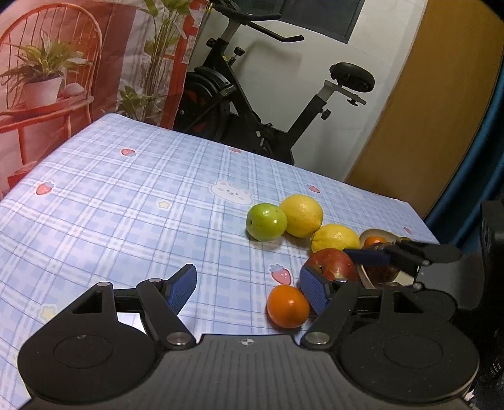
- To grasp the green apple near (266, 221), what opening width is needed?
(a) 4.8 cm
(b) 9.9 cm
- a
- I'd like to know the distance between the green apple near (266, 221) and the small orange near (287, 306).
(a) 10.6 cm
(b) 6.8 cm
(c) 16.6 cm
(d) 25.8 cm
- a
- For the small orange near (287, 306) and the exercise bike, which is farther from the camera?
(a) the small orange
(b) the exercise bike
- b
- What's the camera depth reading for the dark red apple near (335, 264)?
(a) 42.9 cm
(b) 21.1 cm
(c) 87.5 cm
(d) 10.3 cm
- b
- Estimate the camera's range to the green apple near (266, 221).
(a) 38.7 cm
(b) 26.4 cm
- b
